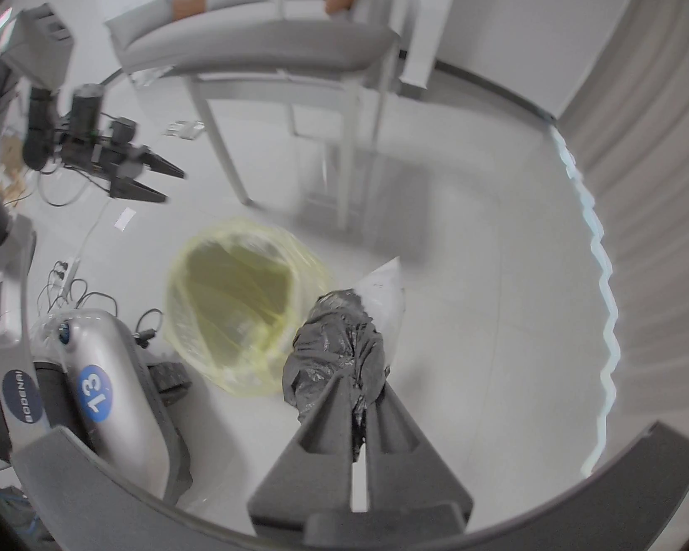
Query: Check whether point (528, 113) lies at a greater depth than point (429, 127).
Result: Yes
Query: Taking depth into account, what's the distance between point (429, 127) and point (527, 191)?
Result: Approx. 21.6 inches
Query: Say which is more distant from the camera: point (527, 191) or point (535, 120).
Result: Point (535, 120)
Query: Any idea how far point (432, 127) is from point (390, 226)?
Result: Approx. 25.3 inches
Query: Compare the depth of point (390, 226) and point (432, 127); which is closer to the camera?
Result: Point (390, 226)
